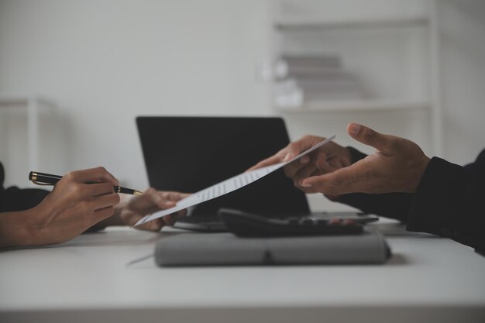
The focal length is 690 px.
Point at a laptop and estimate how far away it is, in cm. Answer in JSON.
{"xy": [218, 163], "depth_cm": 124.7}
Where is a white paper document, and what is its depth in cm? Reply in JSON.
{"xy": [226, 186], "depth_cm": 90.1}
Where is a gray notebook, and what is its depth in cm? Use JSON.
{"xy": [271, 249], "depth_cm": 68.5}
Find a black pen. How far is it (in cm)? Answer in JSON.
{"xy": [56, 178], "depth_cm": 92.1}
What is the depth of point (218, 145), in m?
1.246
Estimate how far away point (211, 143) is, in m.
1.244
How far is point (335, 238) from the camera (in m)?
0.691
